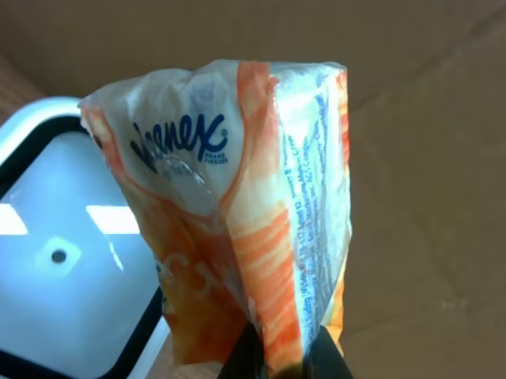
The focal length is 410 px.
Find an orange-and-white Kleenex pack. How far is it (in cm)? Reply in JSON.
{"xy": [221, 136], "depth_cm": 6.5}
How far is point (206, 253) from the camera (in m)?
0.082
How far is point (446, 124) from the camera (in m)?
0.194
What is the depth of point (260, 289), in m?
0.071
